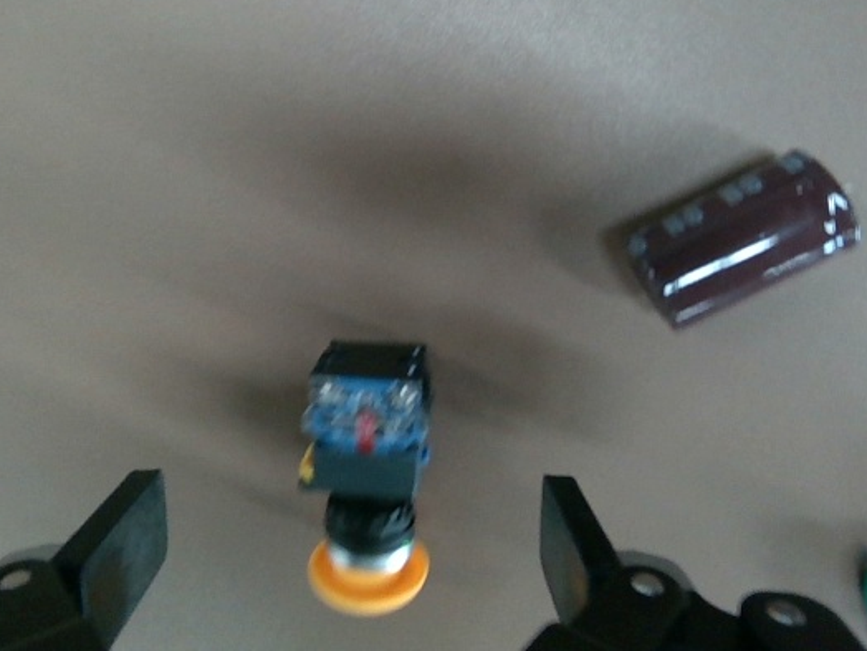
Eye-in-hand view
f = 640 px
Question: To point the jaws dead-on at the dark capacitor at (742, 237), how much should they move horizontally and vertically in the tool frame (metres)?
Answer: It's 0.098 m to the right and 0.064 m up in the gripper's frame.

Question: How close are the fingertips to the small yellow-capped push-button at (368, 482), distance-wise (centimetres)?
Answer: I'd put it at 2.8 cm.

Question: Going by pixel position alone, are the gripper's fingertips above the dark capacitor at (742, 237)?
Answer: No.

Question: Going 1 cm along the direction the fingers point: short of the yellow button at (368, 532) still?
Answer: Yes.

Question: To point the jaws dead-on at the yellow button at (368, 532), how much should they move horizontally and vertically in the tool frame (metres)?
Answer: Aligning the claw with the yellow button at (368, 532) in the gripper frame takes 0.001 m to the right and 0.028 m down.

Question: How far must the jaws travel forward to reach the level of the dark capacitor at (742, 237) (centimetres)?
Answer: It's 0.6 cm.

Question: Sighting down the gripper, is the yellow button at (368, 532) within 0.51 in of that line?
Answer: No.

